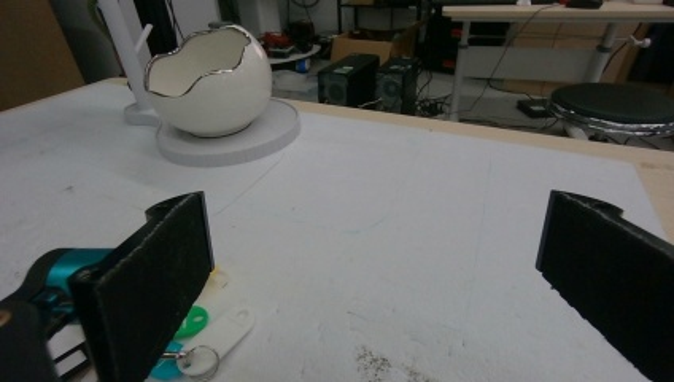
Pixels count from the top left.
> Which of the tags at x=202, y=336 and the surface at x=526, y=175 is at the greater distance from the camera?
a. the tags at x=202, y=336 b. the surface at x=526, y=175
b
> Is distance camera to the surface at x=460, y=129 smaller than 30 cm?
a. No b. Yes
a
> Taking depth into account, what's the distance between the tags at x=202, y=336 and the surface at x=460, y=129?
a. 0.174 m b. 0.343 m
b
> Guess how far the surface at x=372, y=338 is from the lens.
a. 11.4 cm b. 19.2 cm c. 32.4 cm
b
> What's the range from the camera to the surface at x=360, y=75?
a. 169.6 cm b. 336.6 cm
a
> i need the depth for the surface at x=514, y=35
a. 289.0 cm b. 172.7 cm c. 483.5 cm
b
